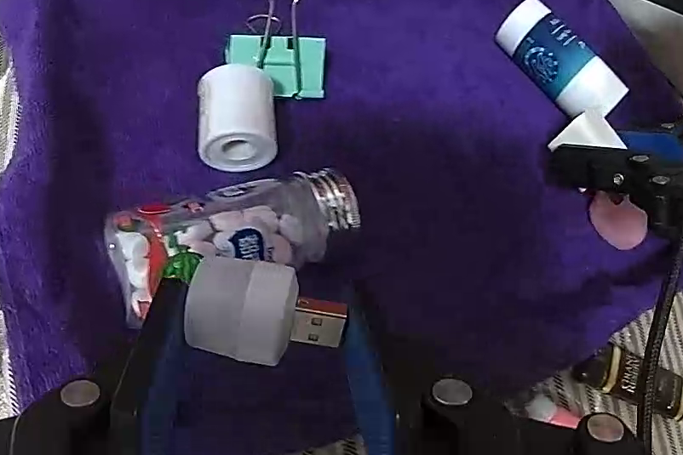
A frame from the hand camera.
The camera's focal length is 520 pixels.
(1) The location of the green binder clip at pixel (293, 59): how do I move the white roll at pixel (236, 136) there, using the camera's left/right, up/down and forward/back? Measure in m.
Solution: 0.022 metres to the right, 0.035 metres up, 0.036 metres forward
(2) Is the white roll too wide to grasp if the fingers open to 0.06 metres?
Solution: No
